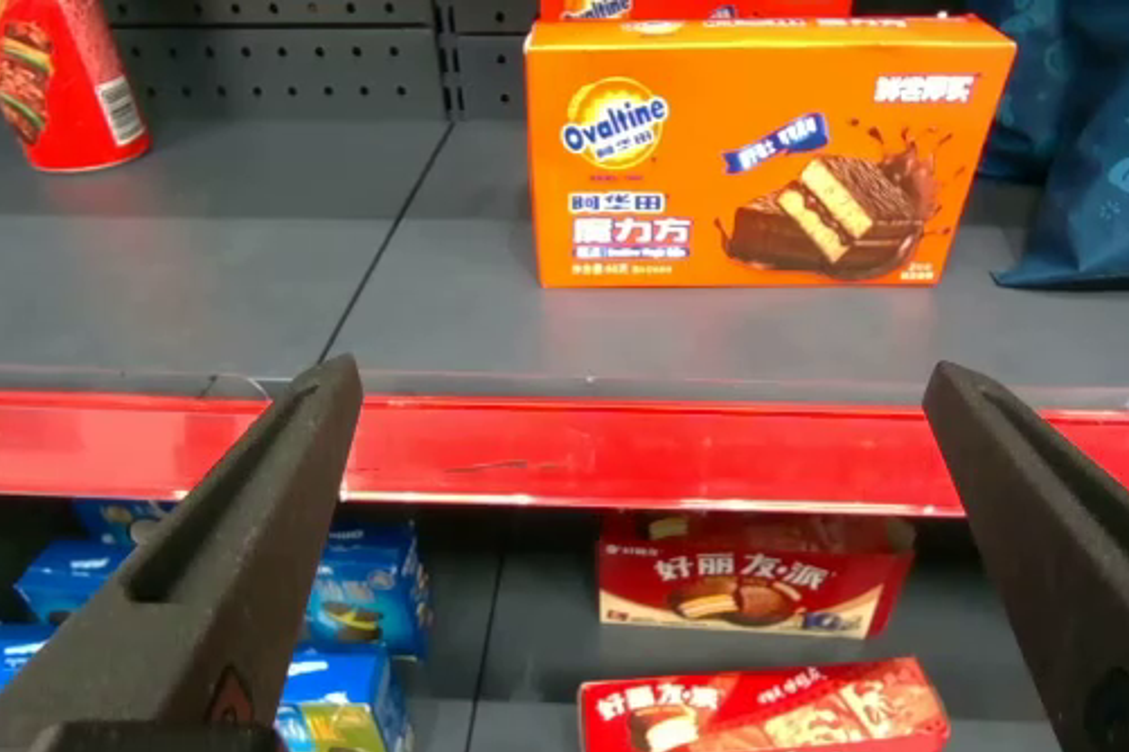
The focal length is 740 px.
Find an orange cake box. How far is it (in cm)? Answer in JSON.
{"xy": [765, 149], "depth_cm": 27.8}
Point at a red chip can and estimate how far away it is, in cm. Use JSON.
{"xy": [55, 77], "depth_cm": 39.2}
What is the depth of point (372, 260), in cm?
34.0
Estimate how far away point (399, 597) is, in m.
0.561
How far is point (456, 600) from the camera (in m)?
0.665
